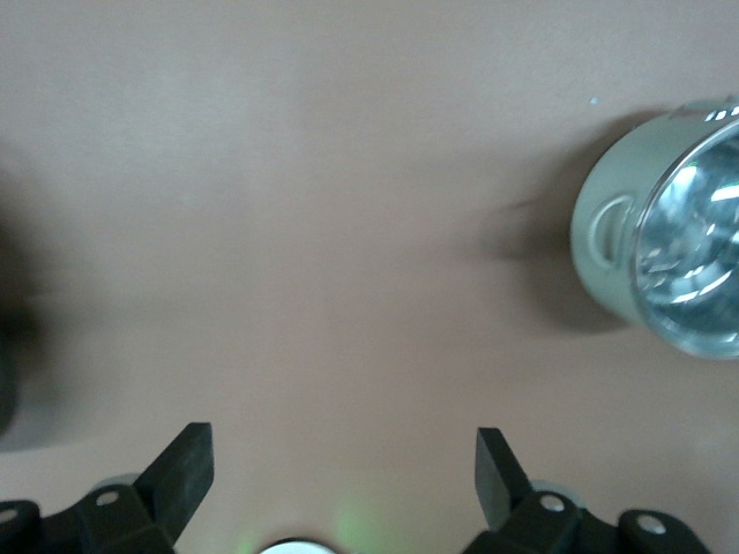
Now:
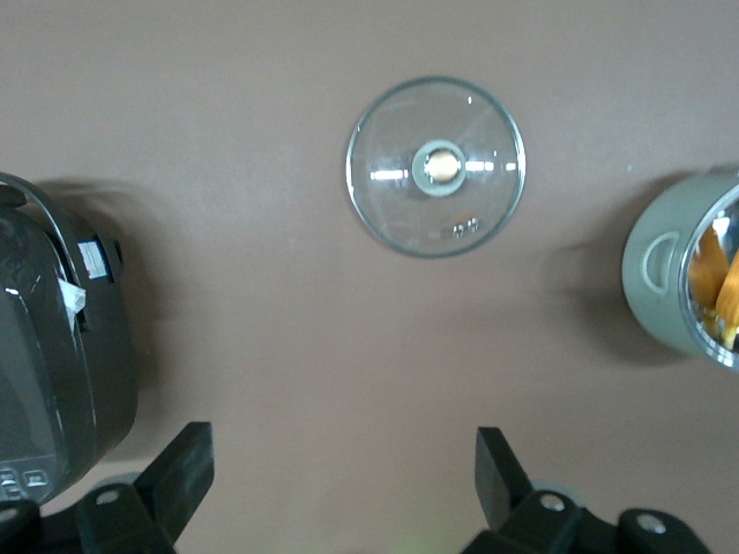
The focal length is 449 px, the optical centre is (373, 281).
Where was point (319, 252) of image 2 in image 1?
[221, 210]
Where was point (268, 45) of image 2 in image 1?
out of view
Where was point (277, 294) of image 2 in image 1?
[175, 262]
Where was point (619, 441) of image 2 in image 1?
[565, 406]
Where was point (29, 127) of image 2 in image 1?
out of view
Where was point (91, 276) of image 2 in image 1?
out of view
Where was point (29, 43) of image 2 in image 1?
out of view
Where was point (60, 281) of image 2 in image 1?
out of view
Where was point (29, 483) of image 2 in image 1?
out of view
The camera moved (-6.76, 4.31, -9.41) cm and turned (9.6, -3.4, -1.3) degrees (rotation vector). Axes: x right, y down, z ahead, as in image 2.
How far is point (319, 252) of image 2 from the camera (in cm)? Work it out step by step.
Match in image 1: (221, 210)
Lens distortion: small
Without the rotation = (221, 210) rotated by (-9.6, 3.4, 1.3) degrees = (253, 283)
Shift in x = 253 - 319 = -66 px
Pixels from centre = 253 - 373 = -120 px
Depth = (focal length * move right - pixels from centre * move ahead) / shift = (449 * (-6.76) - (-120) * (-9.41)) / (-66) = (-3035.24 - 1129.2) / (-66) = -4164.44 / (-66) = 63.1 cm
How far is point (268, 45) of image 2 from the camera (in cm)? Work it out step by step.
Match in image 1: out of view, so can't triangulate
Depth by eye ~ 58.5 cm
